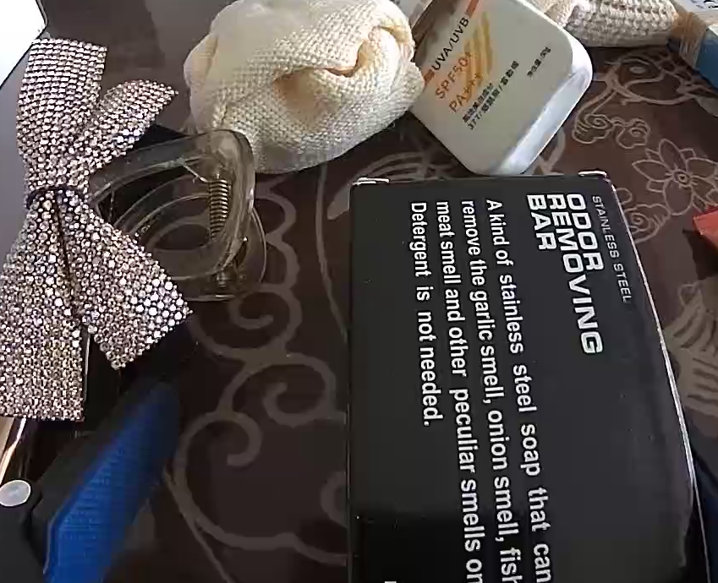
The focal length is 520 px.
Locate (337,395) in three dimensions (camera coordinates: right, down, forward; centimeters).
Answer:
(-0.5, 2.4, 12.0)

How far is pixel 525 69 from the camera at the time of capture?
0.398 ft

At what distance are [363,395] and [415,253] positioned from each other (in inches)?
1.12

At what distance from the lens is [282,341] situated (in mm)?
127

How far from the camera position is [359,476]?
0.077 meters

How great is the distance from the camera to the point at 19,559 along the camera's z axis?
58 mm

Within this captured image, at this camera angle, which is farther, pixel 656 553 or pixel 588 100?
pixel 588 100

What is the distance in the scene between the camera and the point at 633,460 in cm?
7.3

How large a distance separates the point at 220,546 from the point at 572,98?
141 mm

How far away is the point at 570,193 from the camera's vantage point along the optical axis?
0.100m

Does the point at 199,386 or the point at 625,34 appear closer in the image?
the point at 199,386

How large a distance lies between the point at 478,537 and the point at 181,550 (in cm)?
6.9

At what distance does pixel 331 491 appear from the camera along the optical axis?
4.27 inches

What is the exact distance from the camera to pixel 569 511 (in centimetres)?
7.1

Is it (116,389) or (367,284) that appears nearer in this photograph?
(367,284)

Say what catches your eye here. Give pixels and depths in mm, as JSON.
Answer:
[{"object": "black soap box", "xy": [511, 433], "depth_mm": 78}, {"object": "rhinestone bow", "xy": [70, 230], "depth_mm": 87}]

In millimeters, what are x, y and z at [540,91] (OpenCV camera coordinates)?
(46, -50, 120)

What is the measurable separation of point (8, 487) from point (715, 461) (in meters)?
0.125
